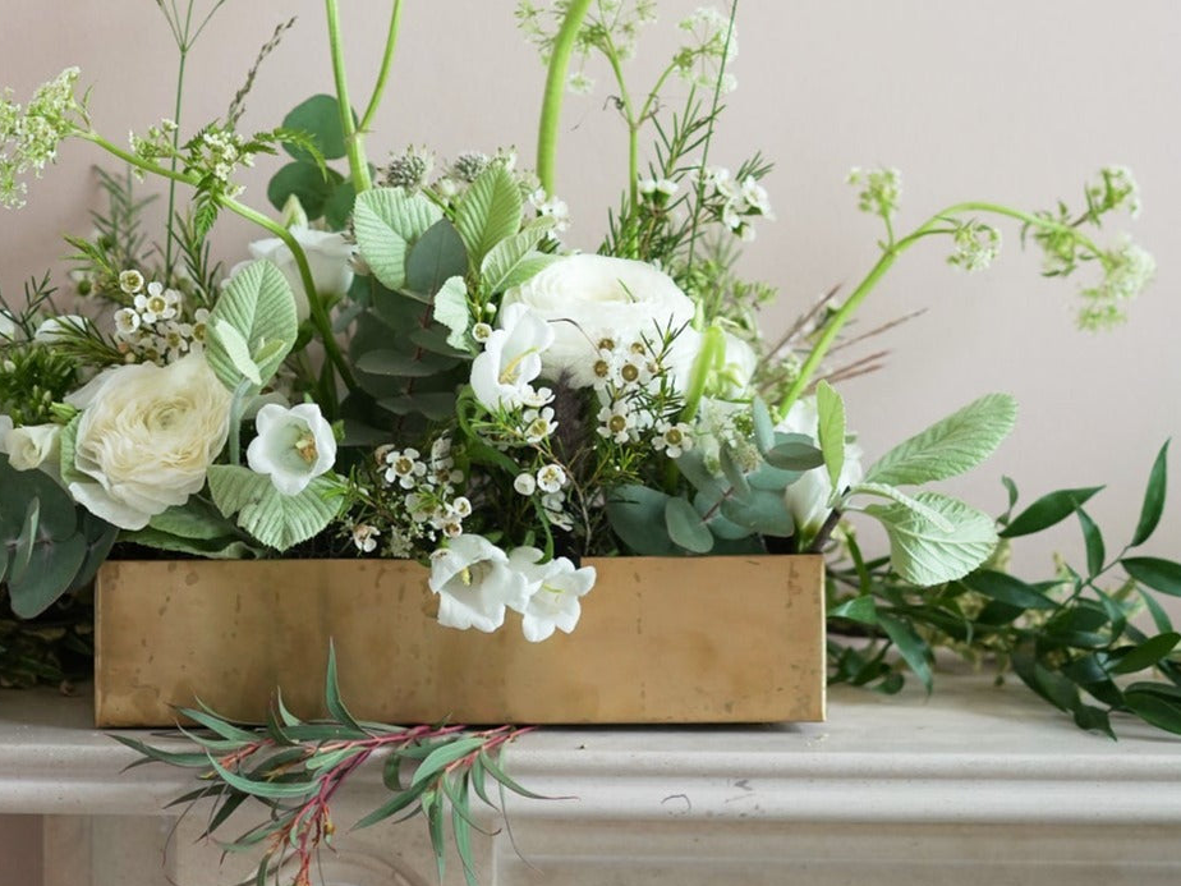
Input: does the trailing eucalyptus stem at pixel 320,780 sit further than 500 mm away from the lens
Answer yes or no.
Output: Yes.
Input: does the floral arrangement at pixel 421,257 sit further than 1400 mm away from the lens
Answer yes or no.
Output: No.
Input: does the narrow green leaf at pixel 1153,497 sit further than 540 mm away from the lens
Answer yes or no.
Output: Yes.
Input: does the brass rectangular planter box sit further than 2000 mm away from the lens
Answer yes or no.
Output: No.
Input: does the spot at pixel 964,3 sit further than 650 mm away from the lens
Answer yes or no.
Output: Yes.
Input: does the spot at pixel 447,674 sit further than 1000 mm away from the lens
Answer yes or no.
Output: No.
